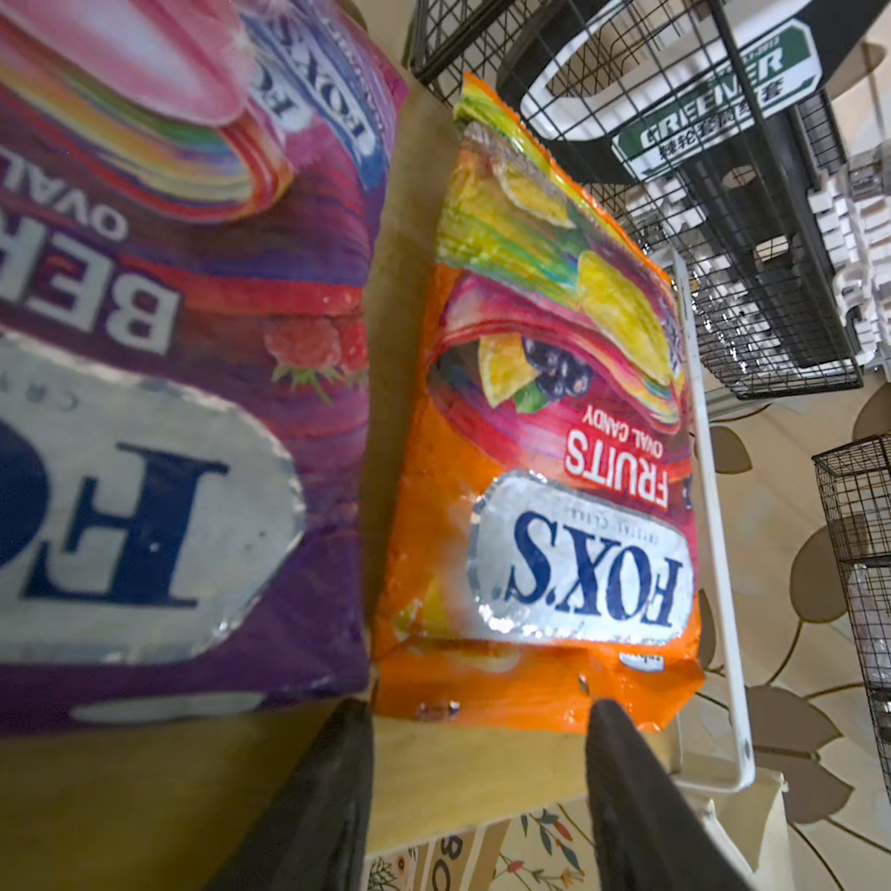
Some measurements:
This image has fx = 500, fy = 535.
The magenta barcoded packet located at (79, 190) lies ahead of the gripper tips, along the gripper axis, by 13 millimetres.
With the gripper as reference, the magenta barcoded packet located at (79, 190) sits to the left.
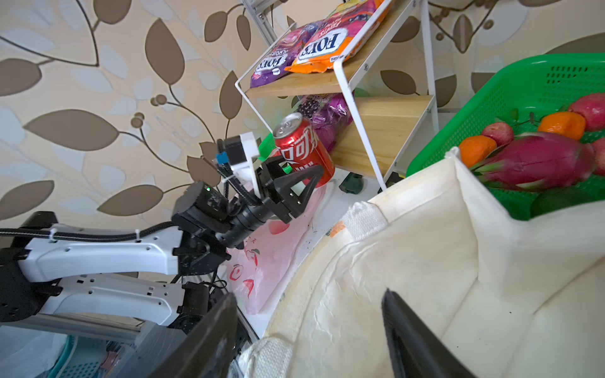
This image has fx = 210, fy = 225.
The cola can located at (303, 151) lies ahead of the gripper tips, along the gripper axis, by 259 millimetres.
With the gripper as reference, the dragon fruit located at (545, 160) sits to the right.
